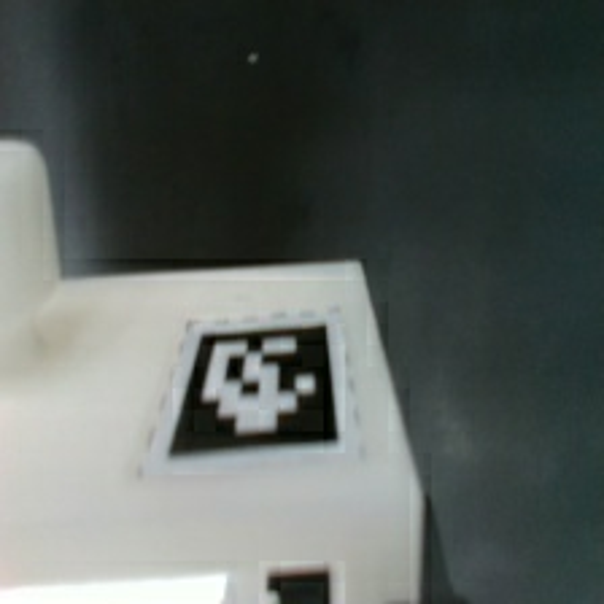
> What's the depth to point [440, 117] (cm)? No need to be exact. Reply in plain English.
The depth of point [440, 117] is 13 centimetres.
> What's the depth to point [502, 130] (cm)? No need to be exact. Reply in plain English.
The depth of point [502, 130] is 13 centimetres.
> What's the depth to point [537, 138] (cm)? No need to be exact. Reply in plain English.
The depth of point [537, 138] is 13 centimetres.
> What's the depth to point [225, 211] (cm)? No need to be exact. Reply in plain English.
The depth of point [225, 211] is 13 centimetres.
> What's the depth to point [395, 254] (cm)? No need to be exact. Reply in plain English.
The depth of point [395, 254] is 14 centimetres.
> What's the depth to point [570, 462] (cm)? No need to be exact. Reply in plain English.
The depth of point [570, 462] is 15 centimetres.
